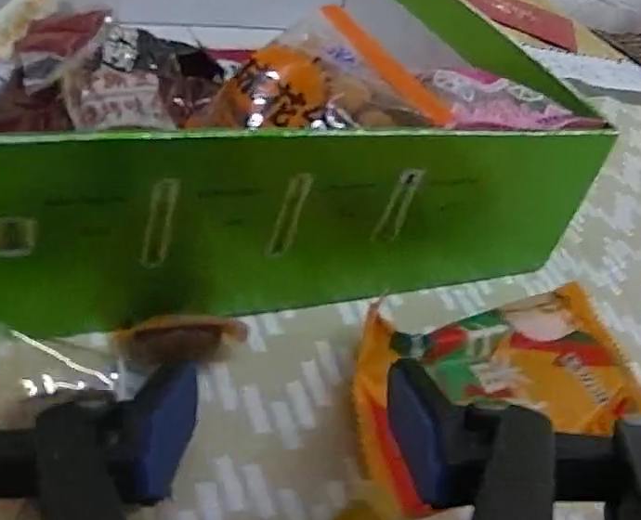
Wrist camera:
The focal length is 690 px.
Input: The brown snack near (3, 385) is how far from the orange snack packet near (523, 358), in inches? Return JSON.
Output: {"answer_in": 5.8}
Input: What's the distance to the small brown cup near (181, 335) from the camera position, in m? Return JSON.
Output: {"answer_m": 0.183}
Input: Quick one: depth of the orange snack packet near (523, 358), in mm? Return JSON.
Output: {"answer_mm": 202}
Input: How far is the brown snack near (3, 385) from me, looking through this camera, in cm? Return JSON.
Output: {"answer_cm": 16.3}
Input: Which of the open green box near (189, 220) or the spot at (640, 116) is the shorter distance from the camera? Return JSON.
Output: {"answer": "open green box near (189, 220)"}
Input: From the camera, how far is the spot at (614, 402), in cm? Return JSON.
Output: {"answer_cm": 19.1}
